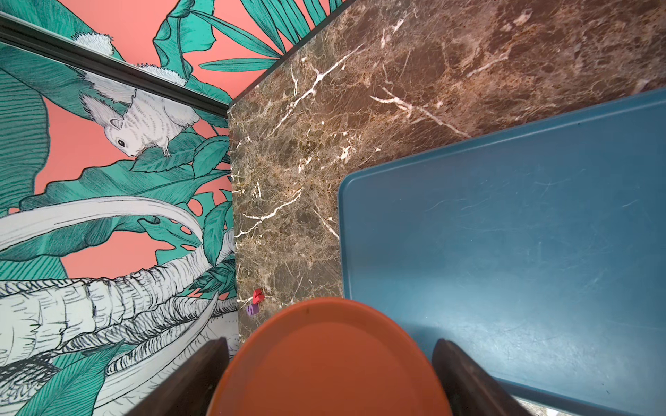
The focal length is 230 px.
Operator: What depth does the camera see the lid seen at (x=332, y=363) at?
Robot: 7.6 cm
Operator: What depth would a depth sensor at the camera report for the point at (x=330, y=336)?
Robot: 8.0 cm
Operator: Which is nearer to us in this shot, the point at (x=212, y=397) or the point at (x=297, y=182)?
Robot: the point at (x=212, y=397)
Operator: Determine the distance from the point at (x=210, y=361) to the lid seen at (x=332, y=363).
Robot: 4.2 cm
